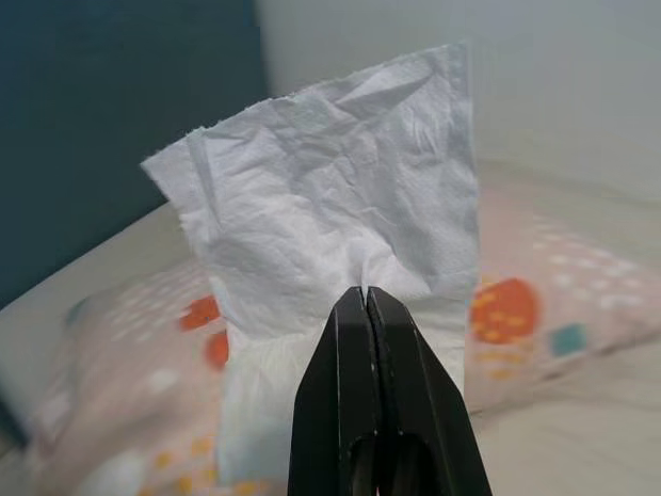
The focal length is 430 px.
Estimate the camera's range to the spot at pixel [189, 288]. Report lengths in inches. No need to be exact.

The estimated depth of the spot at pixel [189, 288] from the camera is 20 inches.

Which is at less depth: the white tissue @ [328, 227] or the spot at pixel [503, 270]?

Out of the white tissue @ [328, 227] and the spot at pixel [503, 270], closest to the camera is the white tissue @ [328, 227].

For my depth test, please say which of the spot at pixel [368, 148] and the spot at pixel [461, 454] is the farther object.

Of the two, the spot at pixel [368, 148] and the spot at pixel [461, 454], the farther is the spot at pixel [368, 148].

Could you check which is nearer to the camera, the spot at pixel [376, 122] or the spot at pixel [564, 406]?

Between the spot at pixel [376, 122] and the spot at pixel [564, 406], the one more in the foreground is the spot at pixel [376, 122].

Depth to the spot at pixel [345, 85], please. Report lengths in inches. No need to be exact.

The camera sees the spot at pixel [345, 85] at a depth of 5 inches.

